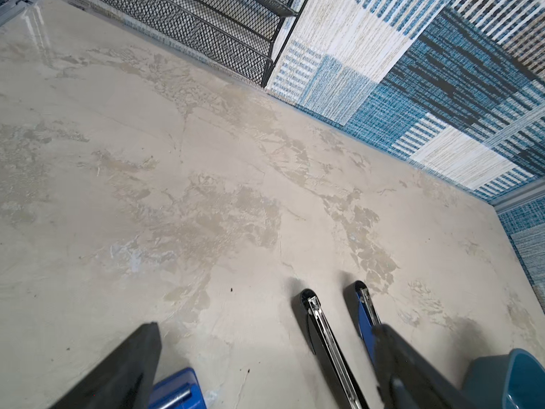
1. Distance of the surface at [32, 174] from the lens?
The surface at [32, 174] sits about 9.9 in away.
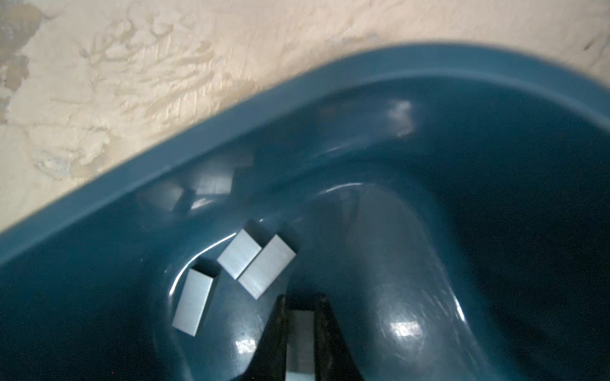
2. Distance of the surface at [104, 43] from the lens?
The surface at [104, 43] sits about 4.5 in away.
